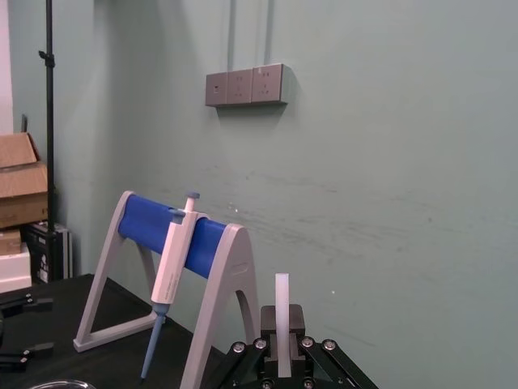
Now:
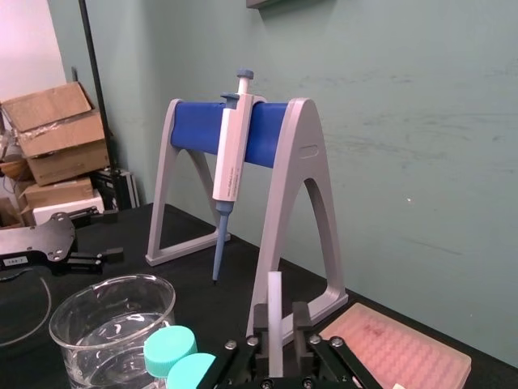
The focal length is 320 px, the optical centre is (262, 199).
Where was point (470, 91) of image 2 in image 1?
[380, 208]
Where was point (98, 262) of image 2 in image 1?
[24, 359]
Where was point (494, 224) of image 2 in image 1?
[399, 322]
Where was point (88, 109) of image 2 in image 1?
[33, 160]
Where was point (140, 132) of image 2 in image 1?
[86, 191]
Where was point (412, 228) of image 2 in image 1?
[335, 318]
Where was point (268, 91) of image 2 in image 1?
[218, 177]
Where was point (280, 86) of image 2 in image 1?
[228, 175]
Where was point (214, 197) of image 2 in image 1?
[153, 299]
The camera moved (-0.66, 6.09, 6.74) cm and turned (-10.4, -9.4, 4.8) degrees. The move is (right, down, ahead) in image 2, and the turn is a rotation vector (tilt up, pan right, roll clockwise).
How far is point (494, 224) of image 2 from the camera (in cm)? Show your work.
Same point in image 1: (399, 322)
Lens distortion: small
Without the rotation = (399, 322) rotated by (10.4, 9.4, -4.8) degrees = (466, 253)
Parallax in y = 253 - 224 = 29 px
Pixels from centre = 253 - 199 = 54 px
Depth = (focal length · move down - pixels from centre · move ahead) / parallax = (320 · 6.09 - 54 · 6.74) / 29 = (1948.8 - 363.96) / 29 = 1584.84 / 29 = 54.6 cm
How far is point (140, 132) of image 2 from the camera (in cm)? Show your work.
Same point in image 1: (86, 191)
Lens distortion: small
Without the rotation = (86, 191) rotated by (10.4, 9.4, -4.8) degrees = (145, 147)
Parallax in y = 147 - 132 = 15 px
Pixels from centre = 147 - 199 = -52 px
Depth = (focal length · move down - pixels from centre · move ahead) / parallax = (320 · 6.09 - (-52) · 6.74) / 15 = (1948.8 - (-350.48)) / 15 = 2299.28 / 15 = 153.3 cm
